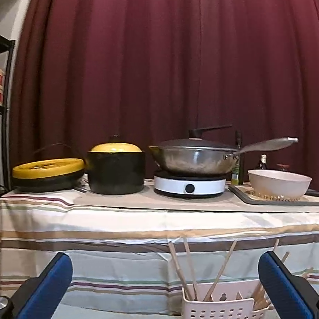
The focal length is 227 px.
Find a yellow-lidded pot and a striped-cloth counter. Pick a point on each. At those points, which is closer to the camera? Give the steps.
Yellow-lidded pot: pixel (116, 169), depth ≈ 73.0 cm
Striped-cloth counter: pixel (166, 226), depth ≈ 60.0 cm
Comparison: 60.0 < 73.0
Closer to the camera: striped-cloth counter
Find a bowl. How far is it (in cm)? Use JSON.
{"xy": [280, 183], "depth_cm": 63.0}
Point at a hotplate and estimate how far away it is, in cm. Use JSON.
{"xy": [206, 187], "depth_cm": 68.9}
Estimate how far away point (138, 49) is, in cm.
96.4
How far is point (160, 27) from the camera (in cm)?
90.5
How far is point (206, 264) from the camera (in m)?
0.594
